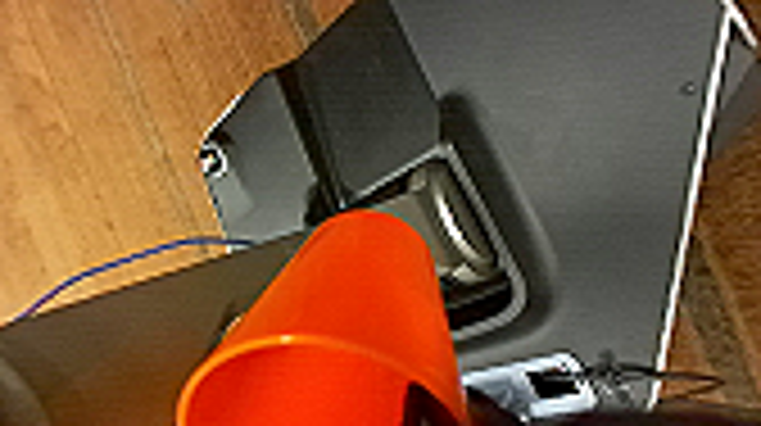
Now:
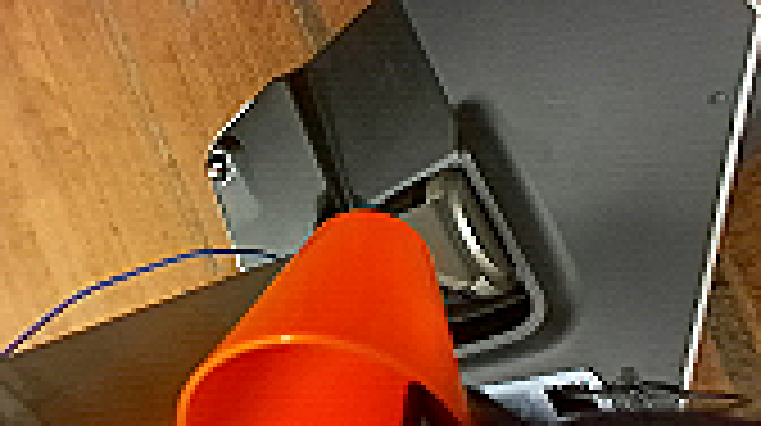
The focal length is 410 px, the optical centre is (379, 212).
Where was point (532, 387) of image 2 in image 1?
[515, 373]
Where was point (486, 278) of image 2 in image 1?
[468, 265]
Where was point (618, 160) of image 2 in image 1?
[595, 151]
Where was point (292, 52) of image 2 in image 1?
[282, 46]
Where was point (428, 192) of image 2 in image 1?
[411, 182]
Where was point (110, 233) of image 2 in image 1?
[106, 229]
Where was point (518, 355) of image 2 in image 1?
[500, 341]
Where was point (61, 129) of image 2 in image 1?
[54, 125]
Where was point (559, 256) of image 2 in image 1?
[539, 244]
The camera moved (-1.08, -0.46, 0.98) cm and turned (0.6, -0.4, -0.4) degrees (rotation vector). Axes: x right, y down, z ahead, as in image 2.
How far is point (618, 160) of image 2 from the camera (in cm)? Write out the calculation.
In image 1: (595, 151)
Lens distortion: small
Corrected for the turn = (595, 151) rotated by (-0.6, 0.4, 0.4) degrees = (599, 157)
Parallax in x = 599 - 618 = -19 px
Pixels from centre = 599 - 379 = 220 px
Depth = (focal length * move right - pixels from centre * move ahead) / parallax = (410 * (-1.08) - 220 * 0.98) / (-19) = (-442.8 - 215.6) / (-19) = -658.4 / (-19) = 34.7 cm
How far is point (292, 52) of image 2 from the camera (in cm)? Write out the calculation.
In image 1: (282, 46)
Lens distortion: small
Corrected for the turn = (282, 46) rotated by (-0.6, 0.4, 0.4) degrees = (287, 51)
Parallax in x = 287 - 292 = -5 px, too small to triangulate
Depth: about 86.0 cm
